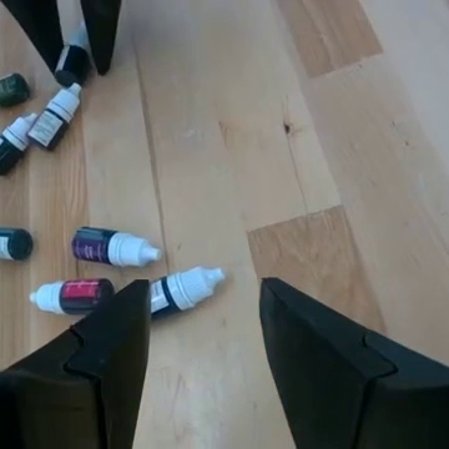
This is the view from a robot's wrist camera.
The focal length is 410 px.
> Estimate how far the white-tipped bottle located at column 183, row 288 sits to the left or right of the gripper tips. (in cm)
left: 0.4 cm
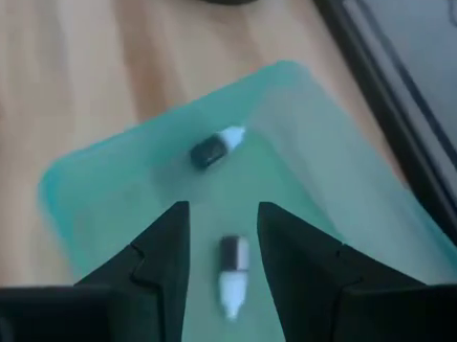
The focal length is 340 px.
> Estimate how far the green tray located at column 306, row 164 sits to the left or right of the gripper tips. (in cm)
right: 8.2 cm
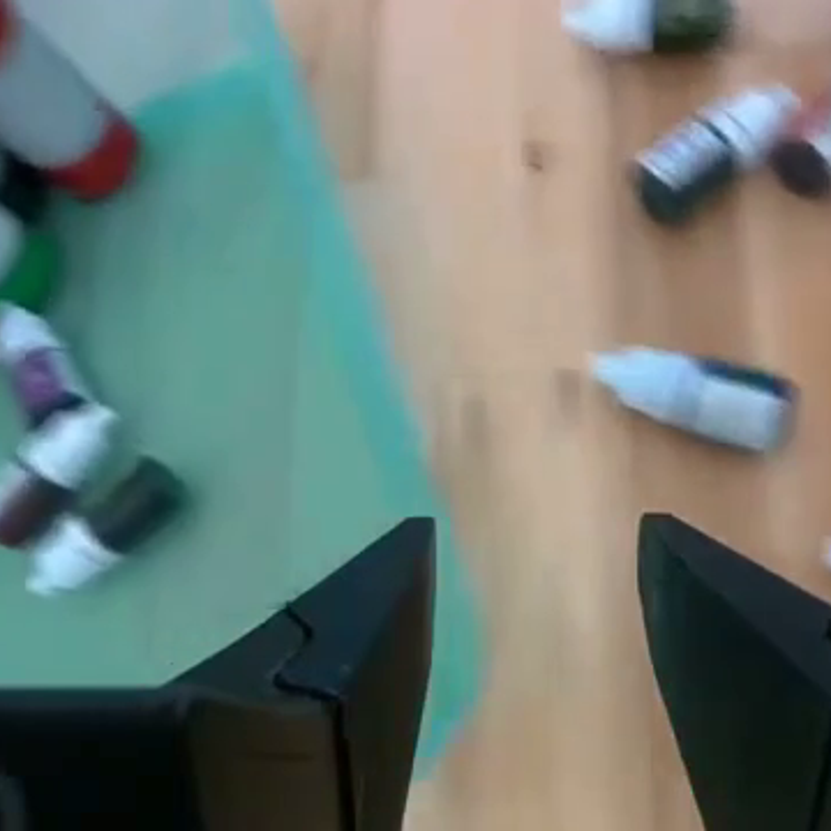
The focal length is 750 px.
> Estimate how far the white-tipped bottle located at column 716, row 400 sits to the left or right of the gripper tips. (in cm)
right: 4.8 cm
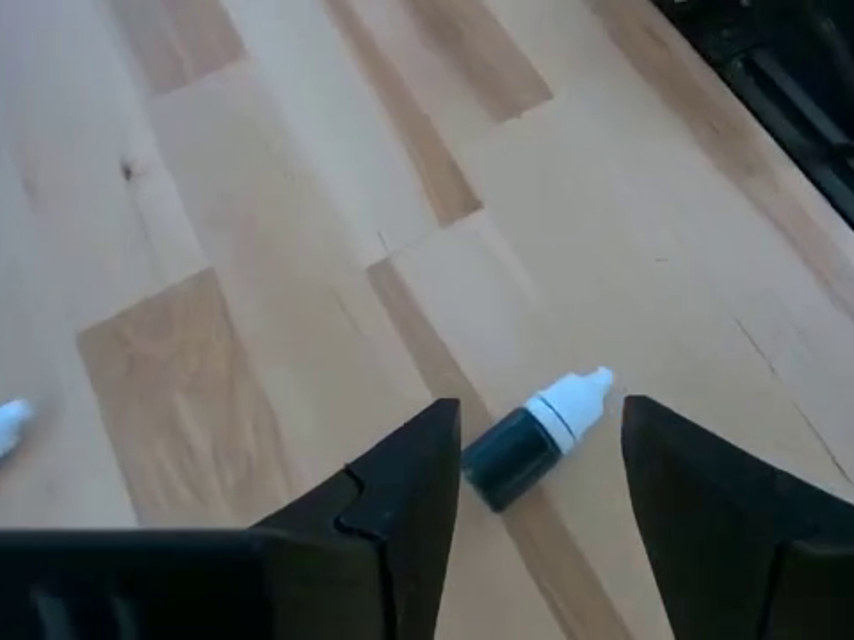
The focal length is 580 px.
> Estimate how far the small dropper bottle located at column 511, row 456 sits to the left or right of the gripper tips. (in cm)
left: 0.5 cm
